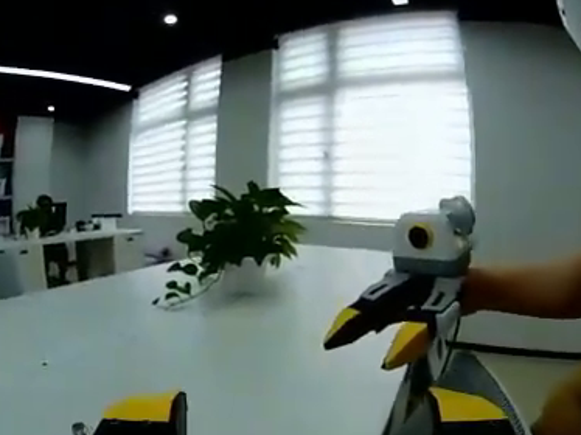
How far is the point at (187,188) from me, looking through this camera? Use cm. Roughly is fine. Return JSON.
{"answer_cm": 323}
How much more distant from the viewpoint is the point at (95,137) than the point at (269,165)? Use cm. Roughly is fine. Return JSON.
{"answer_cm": 148}
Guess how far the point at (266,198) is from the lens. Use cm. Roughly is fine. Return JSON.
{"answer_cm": 106}
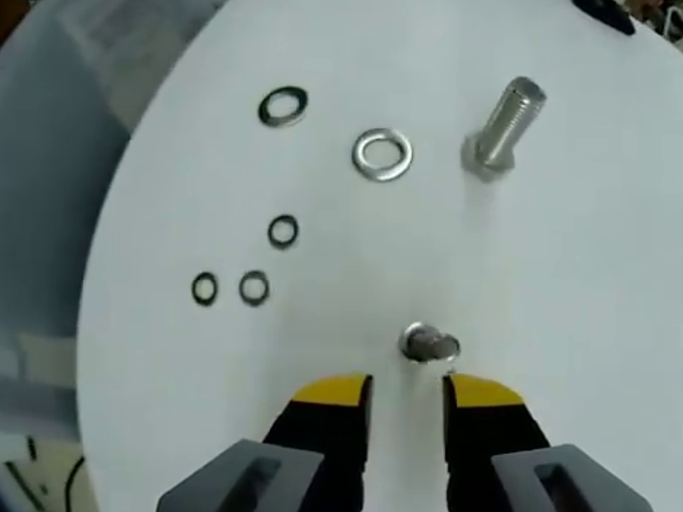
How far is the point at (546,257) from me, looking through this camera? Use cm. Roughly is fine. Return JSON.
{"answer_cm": 15}
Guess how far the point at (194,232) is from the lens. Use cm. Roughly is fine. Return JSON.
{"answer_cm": 17}
